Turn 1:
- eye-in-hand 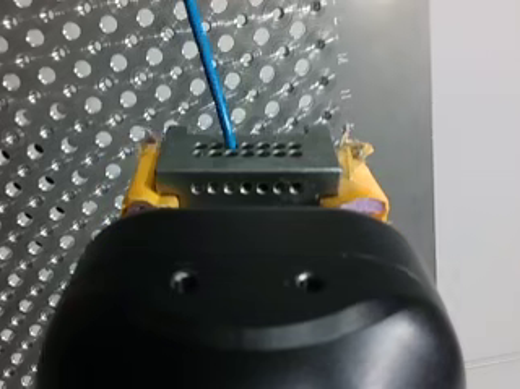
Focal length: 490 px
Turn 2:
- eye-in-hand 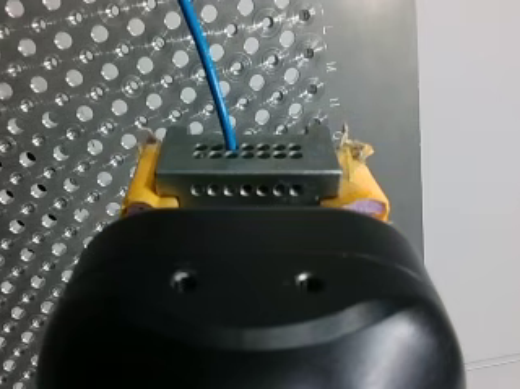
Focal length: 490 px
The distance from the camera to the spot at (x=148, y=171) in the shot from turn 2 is 13.4 cm.
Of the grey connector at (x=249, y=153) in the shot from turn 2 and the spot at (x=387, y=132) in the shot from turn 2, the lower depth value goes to the grey connector at (x=249, y=153) in the shot from turn 2.
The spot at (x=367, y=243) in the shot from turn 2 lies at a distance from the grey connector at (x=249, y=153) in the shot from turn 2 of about 6.1 cm.
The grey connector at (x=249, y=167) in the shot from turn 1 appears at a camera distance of 12.6 cm.
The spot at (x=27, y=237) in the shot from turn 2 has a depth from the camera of 29.8 cm.
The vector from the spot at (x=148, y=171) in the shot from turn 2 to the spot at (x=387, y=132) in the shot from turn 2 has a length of 20.0 cm.
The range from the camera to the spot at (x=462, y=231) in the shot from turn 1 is 33.2 cm.
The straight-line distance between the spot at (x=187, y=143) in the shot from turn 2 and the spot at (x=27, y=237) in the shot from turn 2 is 20.9 cm.
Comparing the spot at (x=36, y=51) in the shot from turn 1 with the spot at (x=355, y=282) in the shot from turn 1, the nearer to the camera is the spot at (x=355, y=282) in the shot from turn 1.
